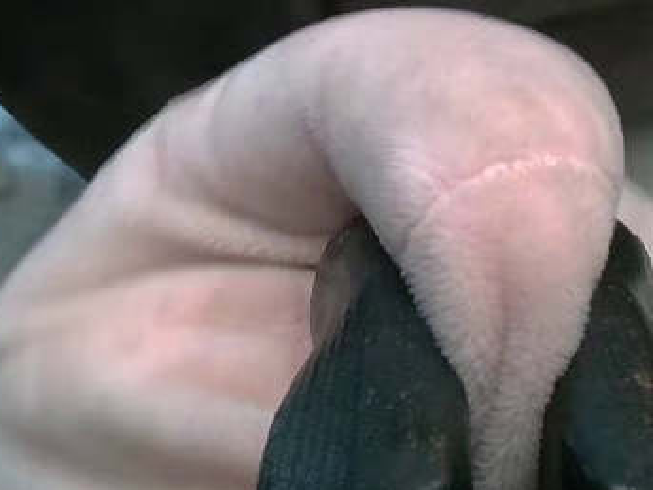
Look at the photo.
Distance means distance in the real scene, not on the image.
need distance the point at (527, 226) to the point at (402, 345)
1.4 centimetres
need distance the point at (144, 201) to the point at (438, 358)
7.2 centimetres
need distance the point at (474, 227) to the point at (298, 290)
5.5 centimetres
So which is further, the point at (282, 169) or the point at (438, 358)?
The point at (282, 169)
